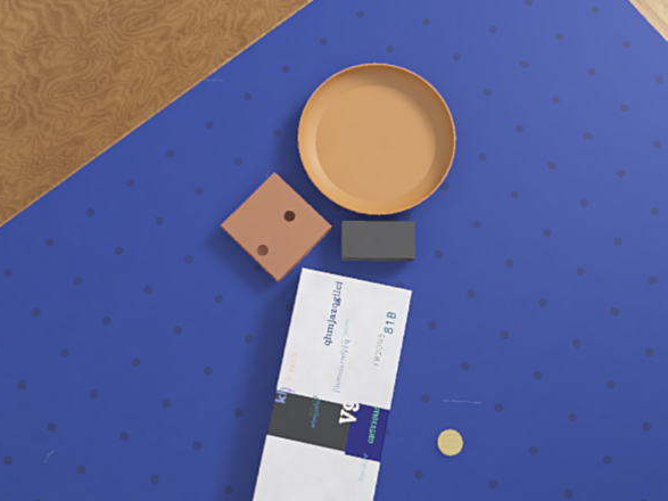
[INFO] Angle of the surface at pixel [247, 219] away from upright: 90 degrees
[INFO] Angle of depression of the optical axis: 80 degrees
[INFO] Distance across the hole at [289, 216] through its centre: 0.01 m
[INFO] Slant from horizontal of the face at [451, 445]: 0 degrees
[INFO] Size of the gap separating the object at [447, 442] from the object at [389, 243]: 0.16 m
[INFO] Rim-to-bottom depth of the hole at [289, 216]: 0.01 m
